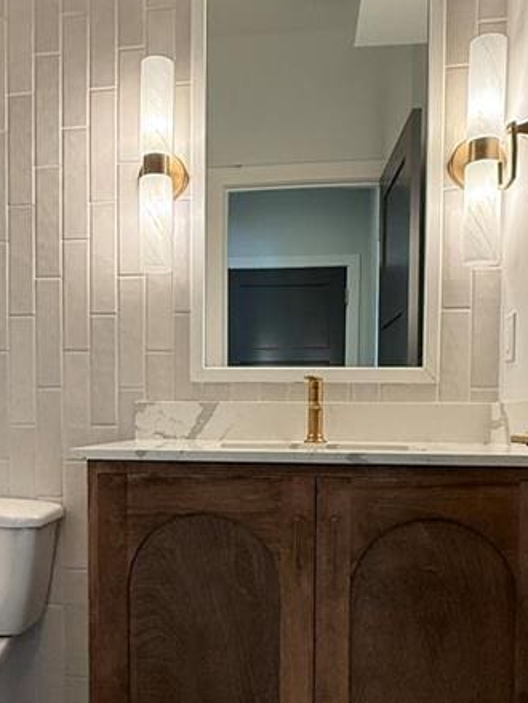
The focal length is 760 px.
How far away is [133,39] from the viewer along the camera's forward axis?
2.15m

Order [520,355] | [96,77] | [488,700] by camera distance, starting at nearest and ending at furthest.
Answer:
[488,700], [520,355], [96,77]

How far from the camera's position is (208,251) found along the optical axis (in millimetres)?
2091

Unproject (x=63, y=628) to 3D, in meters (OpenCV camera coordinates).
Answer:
(-0.57, 0.78, 2.04)

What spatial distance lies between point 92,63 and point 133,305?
0.67m

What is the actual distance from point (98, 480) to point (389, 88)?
1.29 meters

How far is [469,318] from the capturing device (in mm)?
2034

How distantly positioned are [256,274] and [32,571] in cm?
99

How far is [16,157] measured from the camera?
7.06ft

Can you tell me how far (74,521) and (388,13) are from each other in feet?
5.19

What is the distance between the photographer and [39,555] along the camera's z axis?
1925 mm

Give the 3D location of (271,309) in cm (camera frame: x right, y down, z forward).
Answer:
(2, -11, 207)

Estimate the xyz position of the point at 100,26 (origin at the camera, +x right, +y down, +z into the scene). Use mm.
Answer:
(-450, -874, 2159)

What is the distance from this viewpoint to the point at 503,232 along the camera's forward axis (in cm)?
200

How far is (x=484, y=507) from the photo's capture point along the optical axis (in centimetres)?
143

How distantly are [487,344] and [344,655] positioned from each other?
3.10ft

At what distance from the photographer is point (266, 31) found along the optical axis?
2142 millimetres

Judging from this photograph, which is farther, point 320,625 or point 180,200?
point 180,200

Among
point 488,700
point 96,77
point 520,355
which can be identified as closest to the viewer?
point 488,700

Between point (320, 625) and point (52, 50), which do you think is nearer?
point (320, 625)

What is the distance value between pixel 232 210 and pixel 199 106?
0.29 m

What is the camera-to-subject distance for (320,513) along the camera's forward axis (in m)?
1.45
